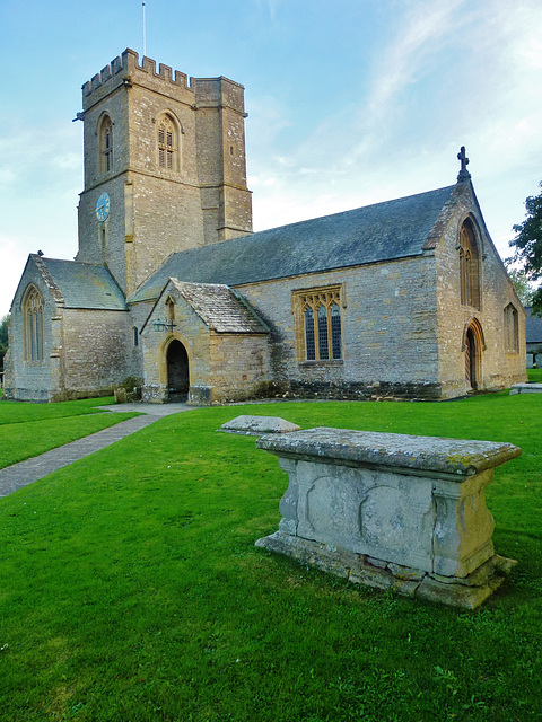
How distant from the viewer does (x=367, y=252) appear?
1998 cm

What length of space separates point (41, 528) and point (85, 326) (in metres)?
24.4

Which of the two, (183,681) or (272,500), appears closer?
(183,681)

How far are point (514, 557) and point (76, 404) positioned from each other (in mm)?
22697

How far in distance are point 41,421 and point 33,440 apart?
5.03m

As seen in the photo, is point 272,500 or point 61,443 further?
point 61,443

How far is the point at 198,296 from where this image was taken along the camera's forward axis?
22.2 metres

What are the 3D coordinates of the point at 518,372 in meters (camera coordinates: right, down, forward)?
(13.90, 0.67, 27.03)

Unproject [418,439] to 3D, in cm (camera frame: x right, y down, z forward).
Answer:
(144, 77, 471)

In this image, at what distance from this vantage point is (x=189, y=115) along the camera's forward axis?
3503cm

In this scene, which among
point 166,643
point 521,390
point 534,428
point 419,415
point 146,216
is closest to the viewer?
point 166,643

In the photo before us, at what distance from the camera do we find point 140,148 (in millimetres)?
31891

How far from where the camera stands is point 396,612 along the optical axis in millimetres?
3680

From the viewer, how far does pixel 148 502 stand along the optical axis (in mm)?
6684

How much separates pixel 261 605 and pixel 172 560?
4.22ft

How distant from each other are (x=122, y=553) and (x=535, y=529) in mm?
4328

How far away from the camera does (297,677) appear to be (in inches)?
118

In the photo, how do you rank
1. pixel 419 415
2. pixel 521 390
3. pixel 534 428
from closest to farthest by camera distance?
pixel 534 428, pixel 419 415, pixel 521 390

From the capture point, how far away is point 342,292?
20.5 m

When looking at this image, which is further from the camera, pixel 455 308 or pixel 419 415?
pixel 455 308

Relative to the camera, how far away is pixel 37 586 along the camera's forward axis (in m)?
4.36

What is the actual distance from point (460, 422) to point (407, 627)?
29.2 ft

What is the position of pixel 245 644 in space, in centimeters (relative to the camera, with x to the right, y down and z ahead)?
(-18, 198, 336)
